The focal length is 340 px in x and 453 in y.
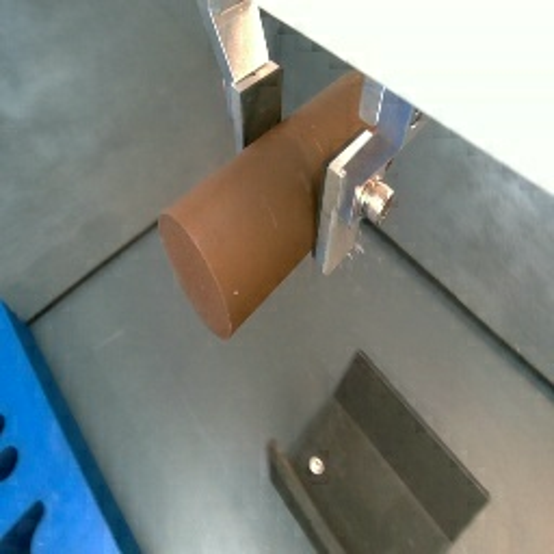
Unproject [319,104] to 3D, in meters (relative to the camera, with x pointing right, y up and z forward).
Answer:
(0.021, 0.056, 0.145)

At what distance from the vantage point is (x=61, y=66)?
13.53 inches

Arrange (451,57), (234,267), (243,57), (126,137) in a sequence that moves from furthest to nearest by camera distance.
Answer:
(126,137), (243,57), (234,267), (451,57)

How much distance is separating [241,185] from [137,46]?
337 mm

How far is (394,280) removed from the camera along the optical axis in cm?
36.4

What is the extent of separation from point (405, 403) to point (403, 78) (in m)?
0.235

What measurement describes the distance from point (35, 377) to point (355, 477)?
0.870 ft

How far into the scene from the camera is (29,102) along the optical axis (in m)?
0.333

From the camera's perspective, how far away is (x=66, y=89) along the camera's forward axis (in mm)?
347

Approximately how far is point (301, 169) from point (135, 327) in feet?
0.899

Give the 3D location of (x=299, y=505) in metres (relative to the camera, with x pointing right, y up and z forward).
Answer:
(0.019, -0.111, 0.220)

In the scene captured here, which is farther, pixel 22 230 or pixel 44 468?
pixel 22 230

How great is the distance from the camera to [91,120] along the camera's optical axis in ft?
1.181

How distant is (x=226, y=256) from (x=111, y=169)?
0.320 m

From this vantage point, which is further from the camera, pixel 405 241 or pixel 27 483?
pixel 405 241

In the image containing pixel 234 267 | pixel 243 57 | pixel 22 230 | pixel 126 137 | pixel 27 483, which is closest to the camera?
pixel 234 267

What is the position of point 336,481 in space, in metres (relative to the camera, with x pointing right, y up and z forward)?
(0.053, -0.122, 0.271)

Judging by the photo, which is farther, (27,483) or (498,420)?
(498,420)

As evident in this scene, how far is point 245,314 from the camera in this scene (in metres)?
0.120

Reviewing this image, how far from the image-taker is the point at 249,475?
0.282 m

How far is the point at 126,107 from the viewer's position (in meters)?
0.375

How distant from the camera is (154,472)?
284 mm

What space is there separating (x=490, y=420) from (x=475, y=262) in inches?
4.41
